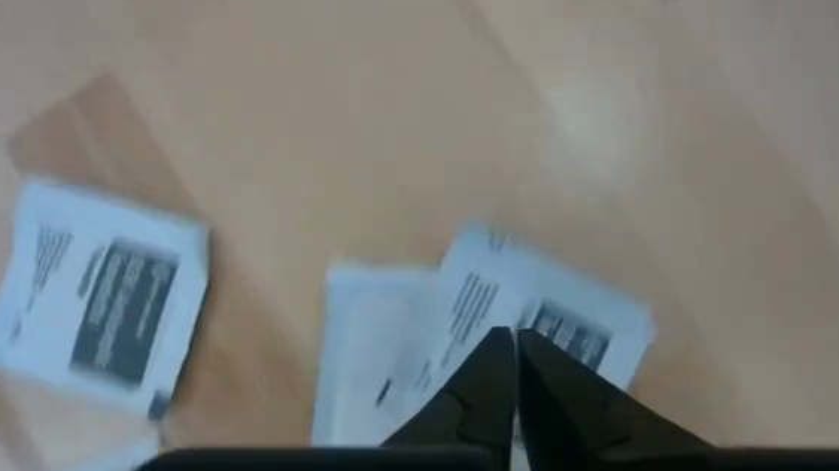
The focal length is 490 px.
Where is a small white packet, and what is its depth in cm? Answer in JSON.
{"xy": [99, 301], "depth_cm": 11.4}
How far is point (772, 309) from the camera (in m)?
0.109
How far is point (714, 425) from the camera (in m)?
0.108
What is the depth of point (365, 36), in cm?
11.4
